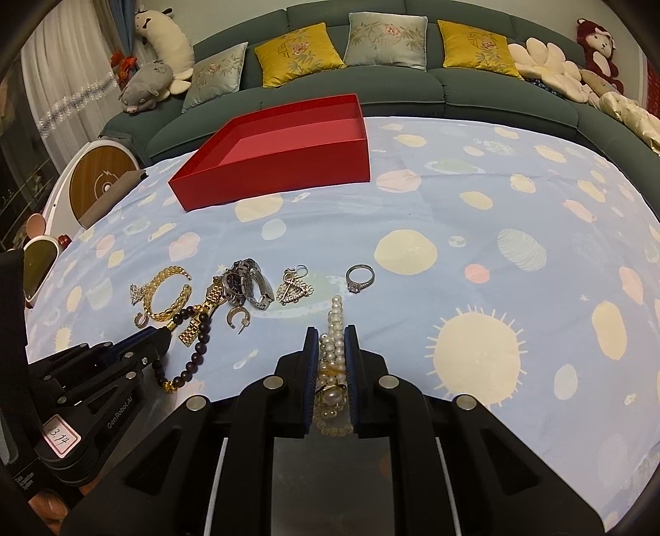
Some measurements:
**i need the depth for the spot at pixel (420, 236)
Round it. Tell me briefly.**
The spot at pixel (420, 236) sits about 0.19 meters away.

**i need the depth for the spot at pixel (260, 371)
Round it. Tell me briefly.**
The spot at pixel (260, 371) sits about 0.14 meters away.

**i need the depth for the spot at pixel (246, 287)
Round it. Tell me briefly.**
The spot at pixel (246, 287) sits about 0.18 meters away.

**i need the depth for the spot at pixel (251, 66)
Round it. Tell me briefly.**
The spot at pixel (251, 66) sits about 1.06 meters away.

